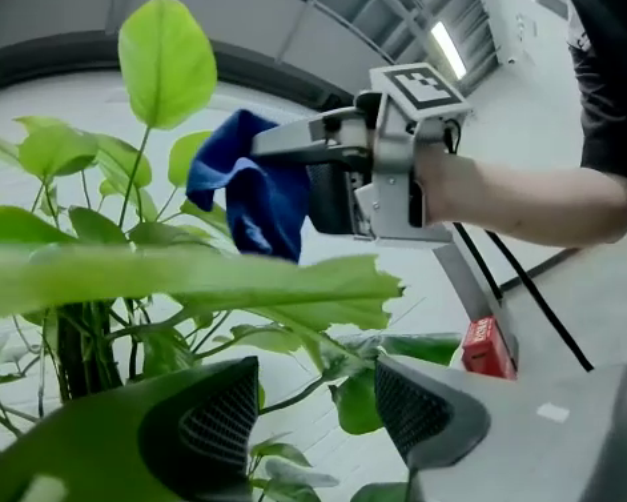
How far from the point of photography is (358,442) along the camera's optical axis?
1.744 feet

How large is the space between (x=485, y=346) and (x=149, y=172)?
1.548 m

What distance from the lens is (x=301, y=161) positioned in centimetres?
16.2

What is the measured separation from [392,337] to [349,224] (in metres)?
0.170

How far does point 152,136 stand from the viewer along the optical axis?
75.0 cm

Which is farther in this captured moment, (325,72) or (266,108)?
(325,72)

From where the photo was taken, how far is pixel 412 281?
1.185m

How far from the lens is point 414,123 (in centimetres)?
11.9

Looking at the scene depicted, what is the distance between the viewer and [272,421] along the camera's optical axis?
1.511 feet

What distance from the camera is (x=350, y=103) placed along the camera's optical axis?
86.03 inches

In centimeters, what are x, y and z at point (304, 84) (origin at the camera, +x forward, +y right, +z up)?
(185.9, -10.6, 182.7)

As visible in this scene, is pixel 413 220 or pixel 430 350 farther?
pixel 430 350

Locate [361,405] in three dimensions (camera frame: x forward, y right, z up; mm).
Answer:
(174, 50, -161)

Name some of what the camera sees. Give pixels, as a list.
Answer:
- long flat leaf [156, 277]

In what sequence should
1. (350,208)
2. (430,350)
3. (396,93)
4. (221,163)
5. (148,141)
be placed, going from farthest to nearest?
1. (148,141)
2. (430,350)
3. (350,208)
4. (221,163)
5. (396,93)

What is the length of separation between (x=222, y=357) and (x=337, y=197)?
536 mm

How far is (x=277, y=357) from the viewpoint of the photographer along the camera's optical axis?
573 millimetres

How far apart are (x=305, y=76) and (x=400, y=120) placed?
2.287m
